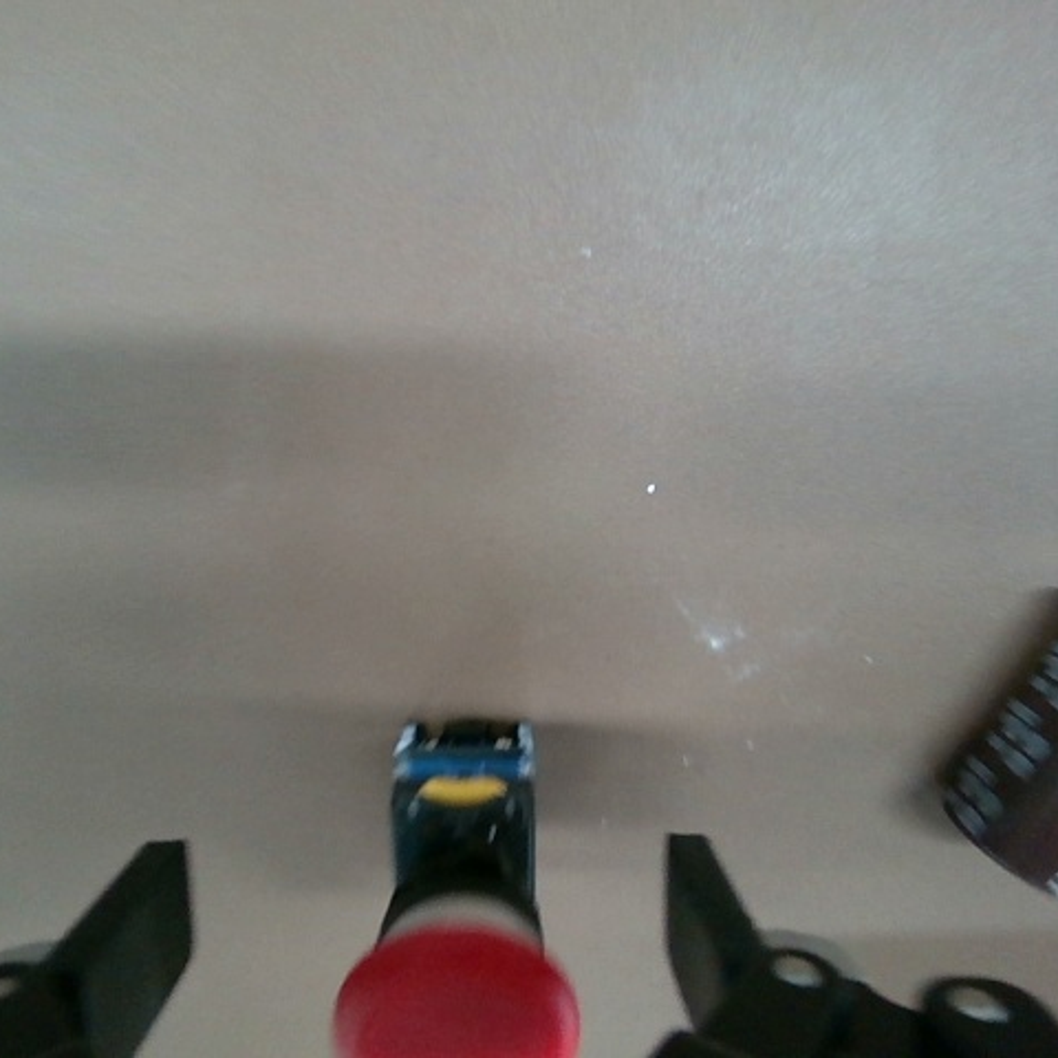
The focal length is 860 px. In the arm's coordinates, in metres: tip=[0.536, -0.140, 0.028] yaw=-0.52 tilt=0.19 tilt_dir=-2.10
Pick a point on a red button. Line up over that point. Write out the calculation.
Red button: pixel (459, 992)
Where the gripper would land: (431, 861)
Gap right in the image ≈ 0.007 m
Gap up in the image ≈ 0.003 m
Image right, in the arm's axes = (cos(yaw), sin(yaw)) = (cos(-0.52), sin(-0.52)) = (0.868, -0.497)
Image up, in the arm's axes = (-sin(yaw), cos(yaw)) = (0.497, 0.868)
Move = gap right * image right + gap up * image up = 0.007 * (0.868, -0.497) + 0.003 * (0.497, 0.868) = (0.008, -0.001) m
New position = tip + move = (0.536, -0.140) + (0.008, -0.001) = (0.544, -0.141) m
Length of the move = sqrt(0.008^2 + (-0.001)^2) = 0.008 m
Lined up to begin with (within 0.02 m)? 0.008 < 0.02, so yes
